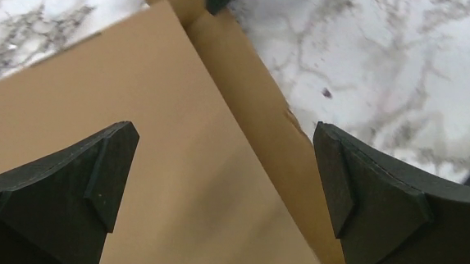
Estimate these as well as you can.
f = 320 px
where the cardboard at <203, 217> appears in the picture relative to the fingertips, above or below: below
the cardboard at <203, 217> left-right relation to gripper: left
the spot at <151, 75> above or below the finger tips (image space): above
